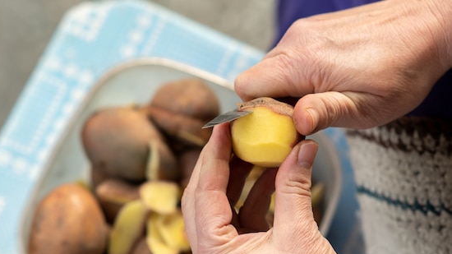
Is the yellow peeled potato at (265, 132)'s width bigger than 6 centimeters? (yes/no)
No.
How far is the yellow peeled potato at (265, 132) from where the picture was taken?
Around 53.1 centimeters.
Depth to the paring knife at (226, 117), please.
Looks like 52.6 centimeters.
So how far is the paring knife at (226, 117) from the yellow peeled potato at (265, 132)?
They're about 2.7 centimeters apart.
